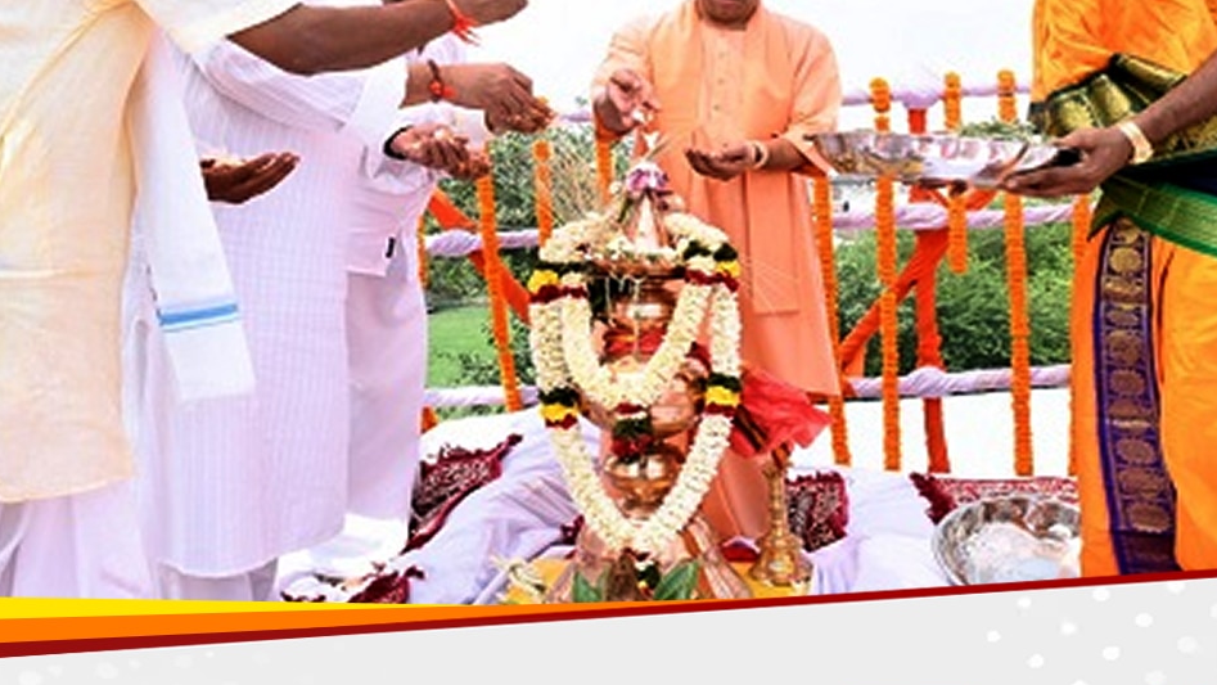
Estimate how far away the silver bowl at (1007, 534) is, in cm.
353.7
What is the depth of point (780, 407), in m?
3.455
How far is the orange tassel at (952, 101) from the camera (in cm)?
525.8
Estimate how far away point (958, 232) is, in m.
4.980
